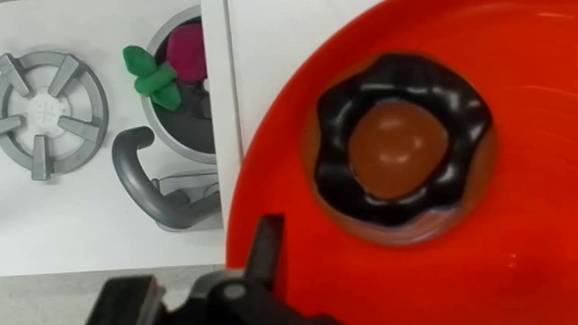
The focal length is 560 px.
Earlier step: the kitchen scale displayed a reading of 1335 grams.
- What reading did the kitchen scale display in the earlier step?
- The kitchen scale displayed a reading of 1335 grams.
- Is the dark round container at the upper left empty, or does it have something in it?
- It has a green and dark pink toy item in it.
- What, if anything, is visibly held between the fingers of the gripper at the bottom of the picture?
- No object is visibly held between the gripper's fingers.
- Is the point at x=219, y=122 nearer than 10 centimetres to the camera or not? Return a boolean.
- False
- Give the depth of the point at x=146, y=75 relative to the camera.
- Around 60.4 centimetres.
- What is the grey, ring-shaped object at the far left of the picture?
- A toy stove burner
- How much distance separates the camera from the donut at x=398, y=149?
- Around 16.5 centimetres.
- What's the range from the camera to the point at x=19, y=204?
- Around 65.9 centimetres.
